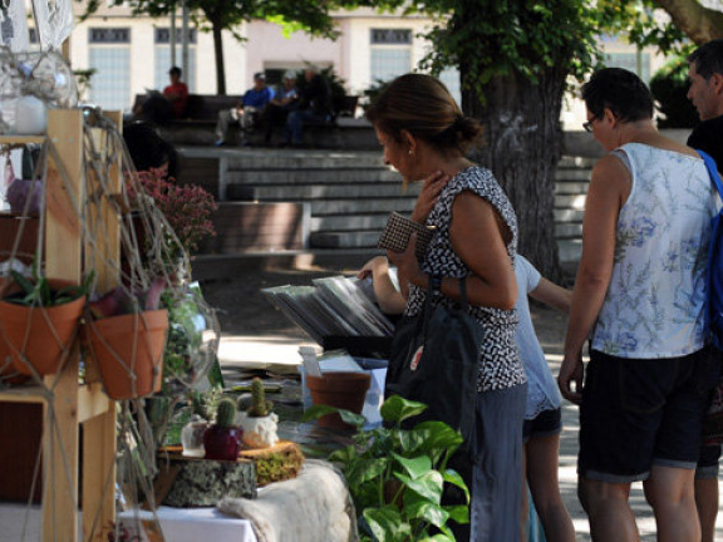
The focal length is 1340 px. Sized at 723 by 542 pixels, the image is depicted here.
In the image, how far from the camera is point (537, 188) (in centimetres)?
1129

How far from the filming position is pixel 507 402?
12.4 ft

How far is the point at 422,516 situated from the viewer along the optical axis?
350 centimetres

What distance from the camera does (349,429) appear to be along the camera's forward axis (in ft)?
12.8

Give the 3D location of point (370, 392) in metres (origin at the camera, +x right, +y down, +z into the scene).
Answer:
(0.03, 0.37, 4.10)

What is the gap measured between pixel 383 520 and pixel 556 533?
1007 mm

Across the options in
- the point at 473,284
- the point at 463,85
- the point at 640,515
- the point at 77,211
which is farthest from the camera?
the point at 463,85

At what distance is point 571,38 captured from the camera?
10.5m

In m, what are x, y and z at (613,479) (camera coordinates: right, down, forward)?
(0.71, 0.59, 3.81)

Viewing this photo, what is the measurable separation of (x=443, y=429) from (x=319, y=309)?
4.02ft

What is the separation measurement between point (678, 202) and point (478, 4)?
6830 mm

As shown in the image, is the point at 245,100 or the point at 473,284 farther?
the point at 245,100

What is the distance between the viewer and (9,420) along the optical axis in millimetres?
3108

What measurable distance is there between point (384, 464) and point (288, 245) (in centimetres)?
1126

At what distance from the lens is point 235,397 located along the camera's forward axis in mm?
3953

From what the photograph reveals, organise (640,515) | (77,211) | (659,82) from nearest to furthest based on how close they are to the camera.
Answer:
(77,211)
(640,515)
(659,82)

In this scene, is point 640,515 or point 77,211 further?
point 640,515

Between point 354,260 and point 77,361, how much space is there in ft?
37.4

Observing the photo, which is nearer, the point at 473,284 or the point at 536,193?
the point at 473,284

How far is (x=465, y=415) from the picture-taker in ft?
11.9

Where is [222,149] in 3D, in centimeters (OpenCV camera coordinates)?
(-209, -182, 2013)

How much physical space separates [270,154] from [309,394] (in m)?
14.0

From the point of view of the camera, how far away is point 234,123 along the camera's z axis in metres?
22.7
